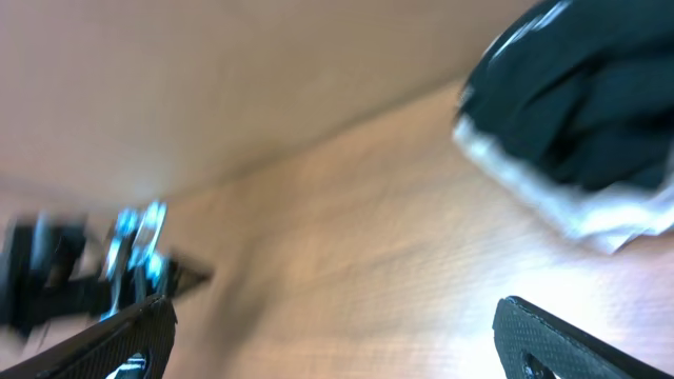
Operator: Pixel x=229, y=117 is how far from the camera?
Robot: 24.6 in
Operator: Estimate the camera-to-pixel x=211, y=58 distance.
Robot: 19.5 in
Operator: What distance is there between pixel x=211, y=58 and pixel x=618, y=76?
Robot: 18.7 in
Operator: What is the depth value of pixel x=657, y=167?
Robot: 10.6 in
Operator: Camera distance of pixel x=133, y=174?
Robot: 32.2 in
